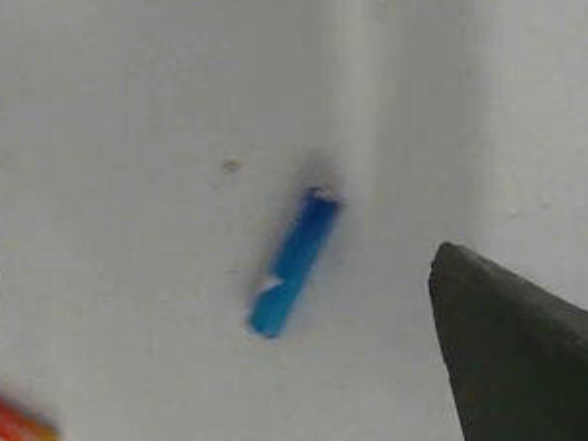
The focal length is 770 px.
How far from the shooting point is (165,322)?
0.740 ft

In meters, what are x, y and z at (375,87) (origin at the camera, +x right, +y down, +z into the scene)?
(0.020, -0.034, 0.198)

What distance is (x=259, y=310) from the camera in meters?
0.211

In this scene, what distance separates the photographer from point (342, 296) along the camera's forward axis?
0.212 m

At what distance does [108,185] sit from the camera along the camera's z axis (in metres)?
0.220

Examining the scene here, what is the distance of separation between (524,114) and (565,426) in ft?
0.355

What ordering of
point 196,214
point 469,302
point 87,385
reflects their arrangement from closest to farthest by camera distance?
point 469,302, point 196,214, point 87,385

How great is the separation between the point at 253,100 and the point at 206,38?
21 millimetres

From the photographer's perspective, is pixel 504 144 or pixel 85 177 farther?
pixel 85 177

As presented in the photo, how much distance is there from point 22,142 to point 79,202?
2.5 centimetres

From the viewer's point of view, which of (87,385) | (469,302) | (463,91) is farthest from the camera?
(87,385)

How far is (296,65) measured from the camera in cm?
20.1

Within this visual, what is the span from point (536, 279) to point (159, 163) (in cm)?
10.4

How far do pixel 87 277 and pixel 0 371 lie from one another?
0.155ft

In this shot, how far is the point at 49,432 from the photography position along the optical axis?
0.242 m

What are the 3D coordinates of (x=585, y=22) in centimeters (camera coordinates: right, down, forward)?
(6.8, -4.7, 18.4)

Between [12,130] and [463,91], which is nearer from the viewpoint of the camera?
[463,91]

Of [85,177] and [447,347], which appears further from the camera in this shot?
[85,177]

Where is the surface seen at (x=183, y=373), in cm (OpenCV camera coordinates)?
(-3.3, 4.5, 22.8)

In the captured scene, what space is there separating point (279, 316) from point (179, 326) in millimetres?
34

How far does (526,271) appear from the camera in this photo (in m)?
0.200

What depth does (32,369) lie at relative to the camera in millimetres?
239

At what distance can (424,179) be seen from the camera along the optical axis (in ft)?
0.658
